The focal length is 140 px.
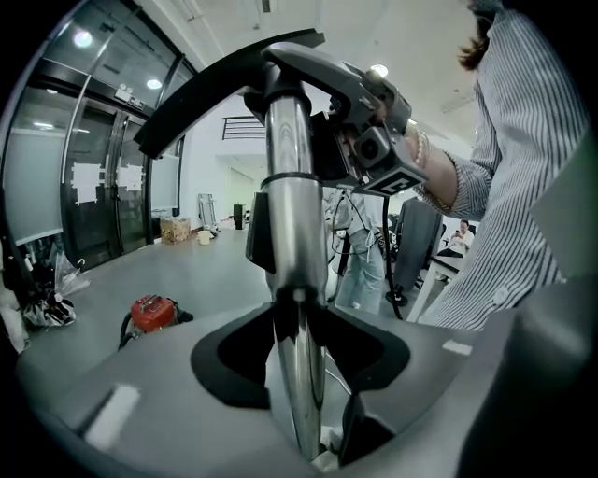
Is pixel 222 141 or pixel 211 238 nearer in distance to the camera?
pixel 211 238

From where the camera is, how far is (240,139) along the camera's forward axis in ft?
12.461

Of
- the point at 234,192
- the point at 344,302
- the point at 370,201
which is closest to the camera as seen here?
the point at 370,201

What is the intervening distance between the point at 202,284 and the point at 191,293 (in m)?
0.211

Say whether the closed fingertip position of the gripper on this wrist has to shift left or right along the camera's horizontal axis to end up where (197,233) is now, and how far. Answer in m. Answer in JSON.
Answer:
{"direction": "left", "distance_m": 2.881}

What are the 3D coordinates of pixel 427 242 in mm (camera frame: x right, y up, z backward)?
(1491, -53, -1314)

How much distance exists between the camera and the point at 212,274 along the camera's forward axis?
5.585ft

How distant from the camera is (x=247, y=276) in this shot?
5.861 ft

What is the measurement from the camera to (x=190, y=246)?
8.316 feet

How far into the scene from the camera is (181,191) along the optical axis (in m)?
2.899

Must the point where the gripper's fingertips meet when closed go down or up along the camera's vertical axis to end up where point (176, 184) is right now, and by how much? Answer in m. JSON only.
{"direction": "up", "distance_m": 1.418}

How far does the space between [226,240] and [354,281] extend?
3.086 m

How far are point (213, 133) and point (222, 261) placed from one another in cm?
412.9

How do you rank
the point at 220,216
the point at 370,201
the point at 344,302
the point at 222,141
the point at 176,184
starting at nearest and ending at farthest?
the point at 370,201 < the point at 344,302 < the point at 176,184 < the point at 222,141 < the point at 220,216

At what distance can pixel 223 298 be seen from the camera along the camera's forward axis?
128.2 cm

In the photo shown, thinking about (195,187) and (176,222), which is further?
(195,187)

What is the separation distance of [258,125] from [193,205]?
10.750 feet

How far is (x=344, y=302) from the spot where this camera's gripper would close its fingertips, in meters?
1.432

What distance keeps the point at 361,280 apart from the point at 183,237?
3656 mm

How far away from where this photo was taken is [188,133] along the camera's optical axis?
8.357ft

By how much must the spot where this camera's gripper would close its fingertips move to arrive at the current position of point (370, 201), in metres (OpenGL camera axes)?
(0.513, 0.323, -0.846)

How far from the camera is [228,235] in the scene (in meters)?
3.693

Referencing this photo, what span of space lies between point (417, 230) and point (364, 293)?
1000mm

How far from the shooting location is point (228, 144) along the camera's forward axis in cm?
379.3

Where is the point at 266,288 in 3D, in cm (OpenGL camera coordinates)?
(-38.4, -60.3, -158.0)

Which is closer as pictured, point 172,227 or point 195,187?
point 172,227

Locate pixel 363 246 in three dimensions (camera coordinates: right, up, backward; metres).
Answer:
(0.514, -0.074, -1.067)
